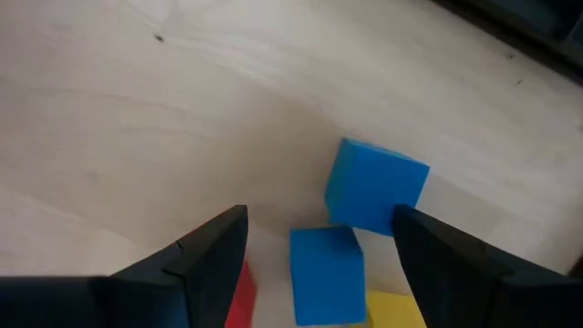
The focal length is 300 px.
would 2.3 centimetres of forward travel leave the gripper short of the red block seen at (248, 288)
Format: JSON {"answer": false}
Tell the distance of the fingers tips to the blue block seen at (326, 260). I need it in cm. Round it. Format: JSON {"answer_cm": 2}
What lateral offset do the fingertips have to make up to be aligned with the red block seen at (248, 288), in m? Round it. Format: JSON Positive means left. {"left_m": 0.03}
